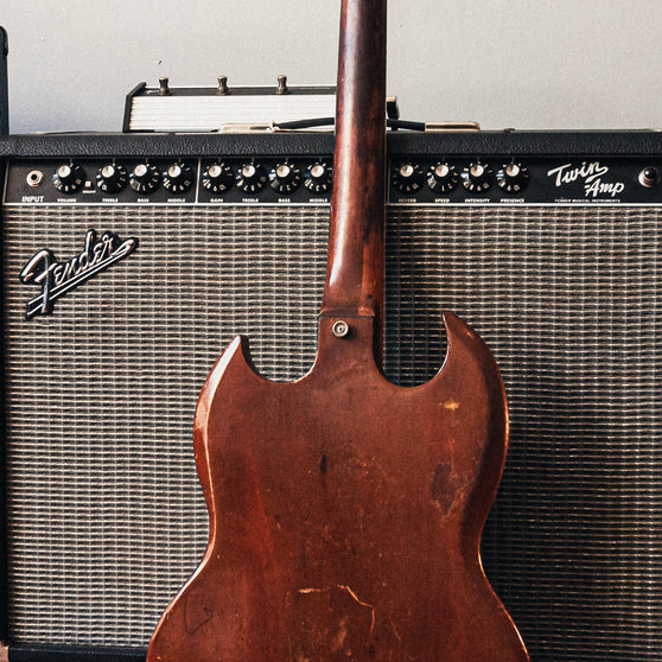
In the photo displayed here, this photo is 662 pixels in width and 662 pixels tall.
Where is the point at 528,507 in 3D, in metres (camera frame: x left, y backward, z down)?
(-0.22, -1.14, 0.19)

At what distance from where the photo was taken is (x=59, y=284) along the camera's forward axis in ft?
3.77

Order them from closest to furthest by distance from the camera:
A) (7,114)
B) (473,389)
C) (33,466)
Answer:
(473,389) < (33,466) < (7,114)

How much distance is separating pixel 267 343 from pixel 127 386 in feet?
0.56

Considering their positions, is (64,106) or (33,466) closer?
(33,466)

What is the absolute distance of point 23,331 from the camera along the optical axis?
1.16 m

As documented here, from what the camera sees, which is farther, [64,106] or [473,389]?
[64,106]

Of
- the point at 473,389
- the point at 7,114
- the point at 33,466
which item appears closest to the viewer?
the point at 473,389

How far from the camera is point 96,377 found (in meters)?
1.16

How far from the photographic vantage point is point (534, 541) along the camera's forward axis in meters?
1.14

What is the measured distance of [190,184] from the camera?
1135mm

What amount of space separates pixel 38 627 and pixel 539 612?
0.58 metres

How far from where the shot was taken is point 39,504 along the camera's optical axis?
3.88 feet

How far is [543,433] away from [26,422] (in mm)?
590

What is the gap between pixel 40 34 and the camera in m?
1.55

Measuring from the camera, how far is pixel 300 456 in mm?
1005

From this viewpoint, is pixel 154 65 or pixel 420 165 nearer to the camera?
pixel 420 165

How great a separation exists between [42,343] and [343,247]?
38 cm

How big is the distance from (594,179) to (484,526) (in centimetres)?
40

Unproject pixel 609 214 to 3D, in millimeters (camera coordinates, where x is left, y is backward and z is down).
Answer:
(-300, -1091, -127)

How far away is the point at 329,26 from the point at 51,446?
0.79 m

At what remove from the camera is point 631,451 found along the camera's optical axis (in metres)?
1.12

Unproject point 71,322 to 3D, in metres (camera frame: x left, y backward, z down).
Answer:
(0.30, -1.16, -0.01)
